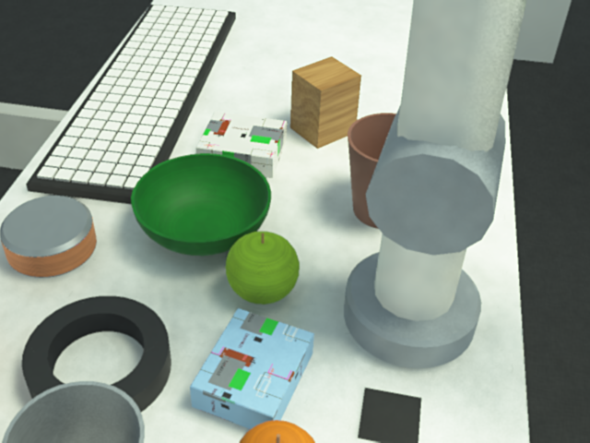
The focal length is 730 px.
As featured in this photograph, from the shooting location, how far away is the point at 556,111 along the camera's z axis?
2.61 meters

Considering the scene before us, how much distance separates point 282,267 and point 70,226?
207mm

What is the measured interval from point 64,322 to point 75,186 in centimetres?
19.4

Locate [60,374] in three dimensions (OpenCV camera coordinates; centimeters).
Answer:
(-19.1, 12.4, 58.3)

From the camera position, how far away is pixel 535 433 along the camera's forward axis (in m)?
1.62

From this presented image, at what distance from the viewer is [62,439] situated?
0.50 metres

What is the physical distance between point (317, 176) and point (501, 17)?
385 millimetres

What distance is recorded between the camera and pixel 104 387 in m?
0.48

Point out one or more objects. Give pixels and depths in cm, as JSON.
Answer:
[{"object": "box", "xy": [245, 139], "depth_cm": 78.9}, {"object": "keyboard", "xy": [135, 106], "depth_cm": 85.3}]

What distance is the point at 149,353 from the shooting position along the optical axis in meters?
0.57

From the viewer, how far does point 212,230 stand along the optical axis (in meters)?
0.71

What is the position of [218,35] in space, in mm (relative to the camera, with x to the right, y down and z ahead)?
(-106, -256, 998)

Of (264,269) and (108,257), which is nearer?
(264,269)

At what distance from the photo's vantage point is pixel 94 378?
22.87 inches

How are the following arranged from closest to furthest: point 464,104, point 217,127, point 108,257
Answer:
1. point 464,104
2. point 108,257
3. point 217,127

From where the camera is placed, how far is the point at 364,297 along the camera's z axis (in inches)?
24.04

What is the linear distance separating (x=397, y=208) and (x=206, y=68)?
498 millimetres
